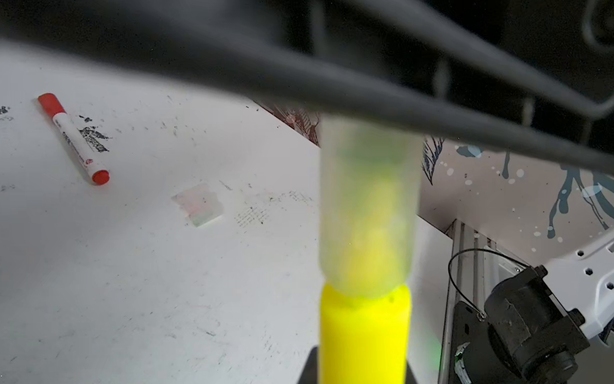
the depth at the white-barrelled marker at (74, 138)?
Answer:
42.6 cm
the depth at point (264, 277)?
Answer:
40.5 cm
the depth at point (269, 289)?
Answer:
39.6 cm
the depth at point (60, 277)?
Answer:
33.0 cm
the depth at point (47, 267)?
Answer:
33.2 cm
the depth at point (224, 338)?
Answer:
34.2 cm
